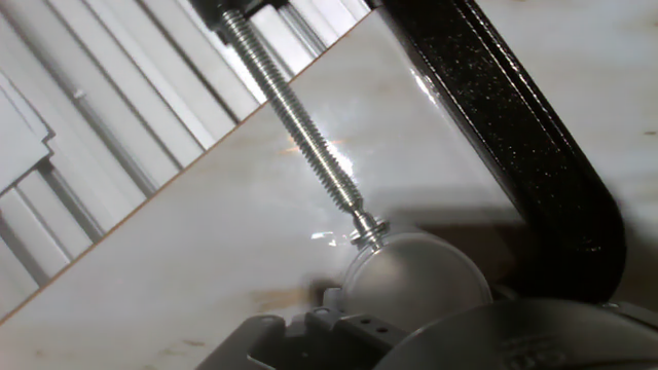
Could you tell me how far apart the point at 250,49 and the point at 49,128 really are in millimeters? No need to be exact. Answer in a sentence.
The segment joining the point at 250,49 and the point at 49,128 has a length of 140 mm.
Find the real distance, not the image one, between the point at 184,65 and the point at 508,134. Measure in millimeters. No need to be exact. Answer in a sentence.
The distance of the point at 184,65 from the point at 508,134 is about 202 mm.
how far between the point at 417,222 and the point at 39,190
Measure in millimeters. No need to be exact. Answer in a sentence.
The distance from the point at 417,222 to the point at 39,190 is 240 mm.
From the camera, how far is the point at 418,112 in millimeters? No need to be exact. Answer in a sentence.
Along the camera's viewing axis, the point at 418,112 is 284 mm out.
How far off is the point at 250,49 from whoever took this picture in millimeters? No need to be exact. Answer in a sentence.
Measured from the camera, the point at 250,49 is 273 mm away.
